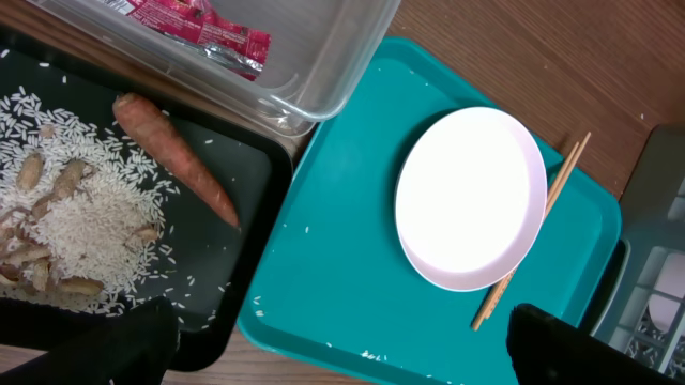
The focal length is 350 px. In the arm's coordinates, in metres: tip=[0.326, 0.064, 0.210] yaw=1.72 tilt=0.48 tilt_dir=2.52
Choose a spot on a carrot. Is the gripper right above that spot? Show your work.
Carrot: at (143, 122)
Where the gripper would land: (258, 204)
Error right in the image ≈ -0.078 m
Error up in the image ≈ 0.064 m
Image right, in the arm's axes = (cos(yaw), sin(yaw)) = (cos(1.72), sin(1.72)) = (-0.149, 0.989)
Image up, in the arm's axes = (-sin(yaw), cos(yaw)) = (-0.989, -0.149)
Move = error right × image right + error up × image up = -0.078 × (-0.149, 0.989) + 0.064 × (-0.989, -0.149) = (-0.052, -0.087) m
Target = tip + move = (0.326, 0.064) + (-0.052, -0.087) = (0.274, -0.023) m
Distance to move = √((-0.052)² + (-0.087)²) = 0.101 m
Lined up (within 0.02 m)? 0.101 ≥ 0.02, so no
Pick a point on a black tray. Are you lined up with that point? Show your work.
Black tray: at (243, 156)
Where the gripper would land: (258, 204)
Error right in the image ≈ -0.011 m
Error up in the image ≈ 0.040 m
Image right, in the arm's axes = (cos(yaw), sin(yaw)) = (cos(1.72), sin(1.72)) = (-0.149, 0.989)
Image up, in the arm's axes = (-sin(yaw), cos(yaw)) = (-0.989, -0.149)
Move = error right × image right + error up × image up = -0.011 × (-0.149, 0.989) + 0.040 × (-0.989, -0.149) = (-0.038, -0.017) m
Target = tip + move = (0.326, 0.064) + (-0.038, -0.017) = (0.288, 0.047) m
Distance to move = √((-0.038)² + (-0.017)²) = 0.042 m
Lined up (within 0.02 m)? 0.042 ≥ 0.02, so no
